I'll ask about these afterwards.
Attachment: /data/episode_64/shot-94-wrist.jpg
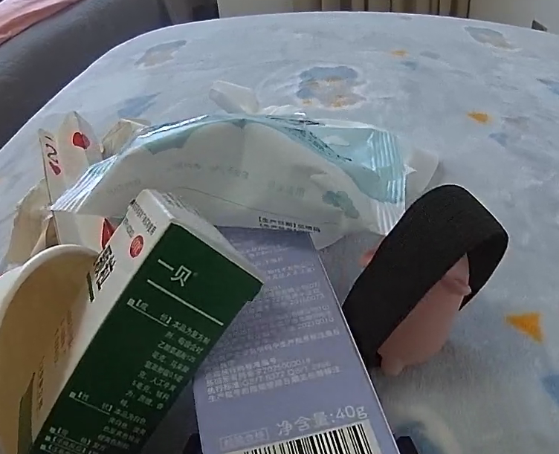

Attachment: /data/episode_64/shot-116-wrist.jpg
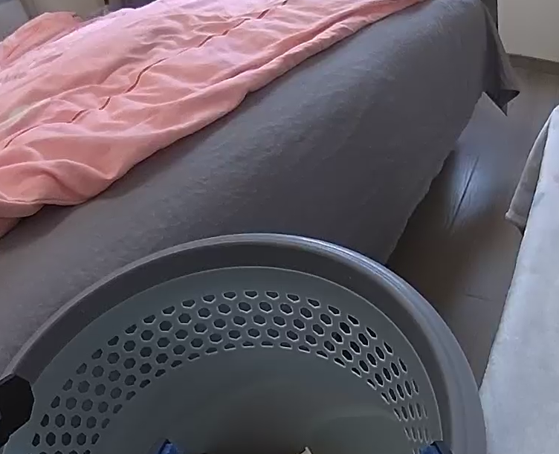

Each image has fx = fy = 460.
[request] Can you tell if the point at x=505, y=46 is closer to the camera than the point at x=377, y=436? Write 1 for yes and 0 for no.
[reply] 0
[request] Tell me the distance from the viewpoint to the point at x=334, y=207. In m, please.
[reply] 0.485m
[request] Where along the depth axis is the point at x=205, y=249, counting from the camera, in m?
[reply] 0.282m
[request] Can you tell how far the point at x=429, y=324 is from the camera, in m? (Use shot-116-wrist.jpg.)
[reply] 0.193m
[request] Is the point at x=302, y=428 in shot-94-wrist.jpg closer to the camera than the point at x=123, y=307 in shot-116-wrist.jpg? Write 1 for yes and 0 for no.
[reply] 1
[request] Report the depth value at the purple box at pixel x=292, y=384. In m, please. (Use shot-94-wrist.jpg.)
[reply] 0.106m
